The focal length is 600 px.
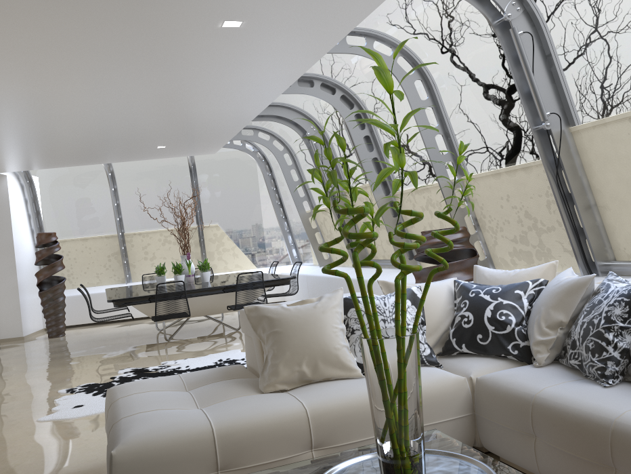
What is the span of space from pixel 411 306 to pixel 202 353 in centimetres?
433

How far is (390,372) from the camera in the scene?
193 centimetres

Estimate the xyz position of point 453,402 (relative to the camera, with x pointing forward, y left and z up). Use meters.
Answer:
(3.16, -0.73, -0.87)

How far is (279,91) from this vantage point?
6.57m

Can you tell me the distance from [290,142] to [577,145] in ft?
20.3

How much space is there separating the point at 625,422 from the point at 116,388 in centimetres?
282

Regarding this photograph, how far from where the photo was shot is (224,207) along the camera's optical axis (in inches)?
475

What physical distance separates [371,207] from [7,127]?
618 cm

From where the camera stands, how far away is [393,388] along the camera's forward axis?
194 centimetres

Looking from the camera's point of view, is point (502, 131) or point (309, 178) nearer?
point (502, 131)

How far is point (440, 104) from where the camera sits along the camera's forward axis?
6134 mm

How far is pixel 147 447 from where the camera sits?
2658 millimetres

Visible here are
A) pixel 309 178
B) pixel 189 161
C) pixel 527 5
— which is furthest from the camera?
pixel 189 161

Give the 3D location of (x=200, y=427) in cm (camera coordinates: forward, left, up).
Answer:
(278, 53, -88)

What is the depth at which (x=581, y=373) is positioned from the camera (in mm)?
2971

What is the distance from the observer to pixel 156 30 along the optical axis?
173 inches

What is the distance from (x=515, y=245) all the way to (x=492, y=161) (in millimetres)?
850

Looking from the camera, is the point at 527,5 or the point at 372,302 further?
the point at 527,5

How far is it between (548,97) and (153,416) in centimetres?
368

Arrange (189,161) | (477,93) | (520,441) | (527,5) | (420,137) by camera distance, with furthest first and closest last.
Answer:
(189,161) → (420,137) → (477,93) → (527,5) → (520,441)

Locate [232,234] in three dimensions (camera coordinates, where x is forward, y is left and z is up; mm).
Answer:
(12243, 1691, 56)

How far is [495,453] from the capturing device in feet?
10.2

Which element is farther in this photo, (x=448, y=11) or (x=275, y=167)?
(x=275, y=167)
